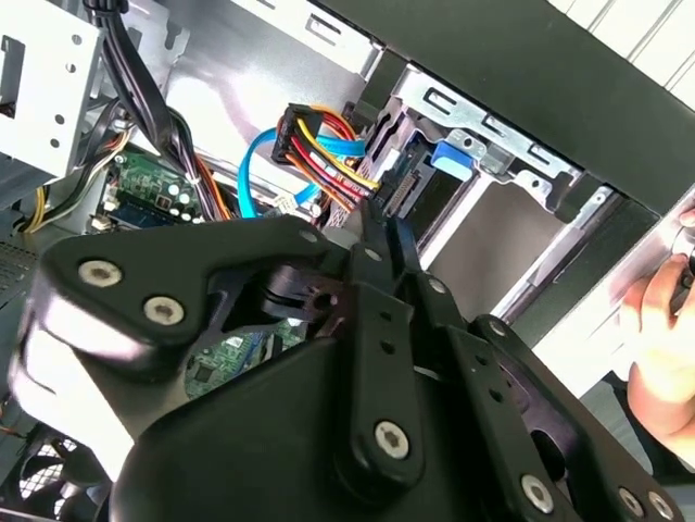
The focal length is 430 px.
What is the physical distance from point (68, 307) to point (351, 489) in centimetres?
5.1

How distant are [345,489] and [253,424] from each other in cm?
1.7

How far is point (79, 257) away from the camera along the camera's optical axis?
0.07m

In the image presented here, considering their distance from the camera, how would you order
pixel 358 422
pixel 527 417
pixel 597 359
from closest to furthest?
pixel 358 422 < pixel 527 417 < pixel 597 359

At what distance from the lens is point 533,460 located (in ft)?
0.23

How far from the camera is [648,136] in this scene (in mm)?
157

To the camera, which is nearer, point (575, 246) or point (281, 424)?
point (281, 424)

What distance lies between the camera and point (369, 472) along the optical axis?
0.195ft

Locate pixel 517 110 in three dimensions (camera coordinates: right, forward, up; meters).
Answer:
(0.061, 0.151, 0.052)

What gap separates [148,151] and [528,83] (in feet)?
0.90

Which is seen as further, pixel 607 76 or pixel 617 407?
pixel 617 407

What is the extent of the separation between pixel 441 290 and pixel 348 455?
69 mm

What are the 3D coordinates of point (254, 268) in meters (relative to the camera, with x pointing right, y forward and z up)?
(-0.021, 0.097, -0.002)

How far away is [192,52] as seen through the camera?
29.4 centimetres

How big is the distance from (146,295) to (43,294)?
1.5 centimetres

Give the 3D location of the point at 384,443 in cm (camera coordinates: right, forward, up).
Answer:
(0.6, 6.3, -2.7)

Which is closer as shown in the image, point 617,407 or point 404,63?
point 404,63

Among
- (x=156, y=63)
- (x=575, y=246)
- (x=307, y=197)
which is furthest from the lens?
(x=307, y=197)

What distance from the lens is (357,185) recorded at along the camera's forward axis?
0.565ft

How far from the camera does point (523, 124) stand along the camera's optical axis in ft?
0.50

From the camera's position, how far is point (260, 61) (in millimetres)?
297

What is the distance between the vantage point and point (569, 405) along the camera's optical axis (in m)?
0.10
